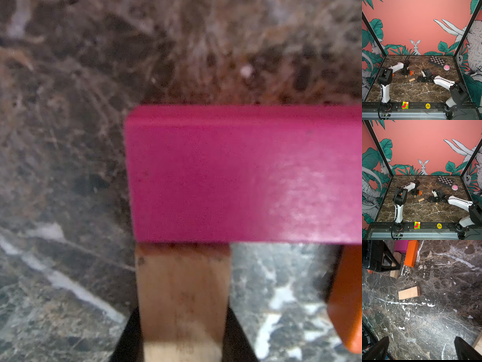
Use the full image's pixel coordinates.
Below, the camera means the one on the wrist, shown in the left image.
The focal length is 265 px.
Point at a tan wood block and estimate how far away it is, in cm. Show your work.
Pixel: (182, 330)
Opposite edges: (141, 329), (224, 329)
Apparent size = 224 − 141 = 83 px
Real size ≈ 2.4 cm
Distance = focal length × real size / apparent size = 265 × 2.4 / 83 = 7.7 cm
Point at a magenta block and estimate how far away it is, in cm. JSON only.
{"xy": [268, 175], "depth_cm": 5.7}
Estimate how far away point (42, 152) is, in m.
0.073
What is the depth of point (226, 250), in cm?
6.8
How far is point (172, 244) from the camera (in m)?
0.069
